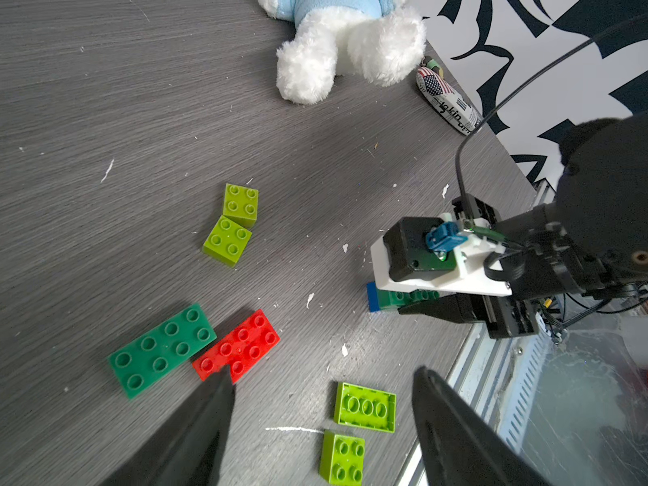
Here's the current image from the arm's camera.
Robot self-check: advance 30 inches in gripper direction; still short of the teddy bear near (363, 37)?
No
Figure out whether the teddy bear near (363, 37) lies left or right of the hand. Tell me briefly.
The teddy bear near (363, 37) lies to the gripper's right.
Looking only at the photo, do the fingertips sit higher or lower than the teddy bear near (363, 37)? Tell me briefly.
In the photo, the fingertips appear lower than the teddy bear near (363, 37).
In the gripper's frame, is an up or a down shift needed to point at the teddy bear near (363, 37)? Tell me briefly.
It's up in the gripper's frame.
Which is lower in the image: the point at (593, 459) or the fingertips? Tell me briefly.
In the image, the point at (593, 459) appears lower than the fingertips.
